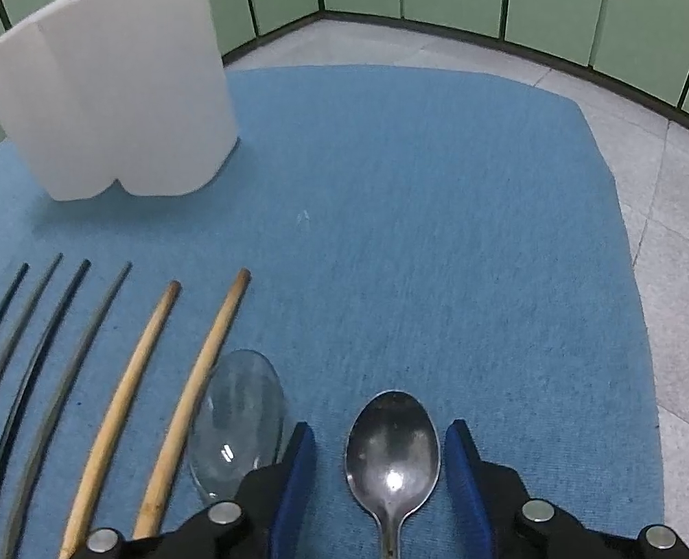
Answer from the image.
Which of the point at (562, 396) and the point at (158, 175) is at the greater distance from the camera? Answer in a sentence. Depth comparison of the point at (562, 396) and the point at (158, 175): the farther is the point at (158, 175).
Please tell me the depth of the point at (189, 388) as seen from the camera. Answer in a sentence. In this image, the depth of the point at (189, 388) is roughly 13.9 cm.
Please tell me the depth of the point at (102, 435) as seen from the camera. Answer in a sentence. The camera is separated from the point at (102, 435) by 12.9 cm.
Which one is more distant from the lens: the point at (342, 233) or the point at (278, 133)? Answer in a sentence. Depth comparison of the point at (342, 233) and the point at (278, 133): the farther is the point at (278, 133).
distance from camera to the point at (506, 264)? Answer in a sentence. Looking through the camera, the point at (506, 264) is about 16.0 cm away.
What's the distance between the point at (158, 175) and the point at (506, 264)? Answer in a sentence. A straight line from the point at (158, 175) to the point at (506, 264) would be 17.3 cm long.
